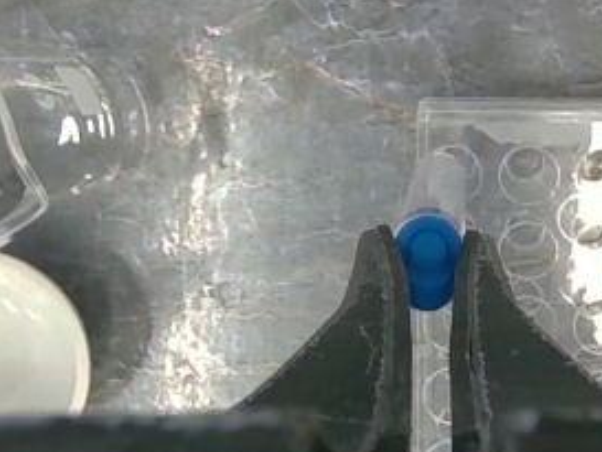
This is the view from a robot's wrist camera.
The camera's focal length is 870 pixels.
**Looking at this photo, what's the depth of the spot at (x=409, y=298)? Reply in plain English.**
111 mm or so.

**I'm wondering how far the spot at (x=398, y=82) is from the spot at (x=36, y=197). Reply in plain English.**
Around 100 mm.

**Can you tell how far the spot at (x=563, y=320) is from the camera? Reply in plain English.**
Its depth is about 243 mm.

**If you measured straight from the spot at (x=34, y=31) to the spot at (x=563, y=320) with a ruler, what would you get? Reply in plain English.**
Around 175 mm.

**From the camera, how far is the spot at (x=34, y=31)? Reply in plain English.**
The spot at (x=34, y=31) sits about 262 mm away.

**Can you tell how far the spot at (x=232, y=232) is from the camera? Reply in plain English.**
Roughly 260 mm.

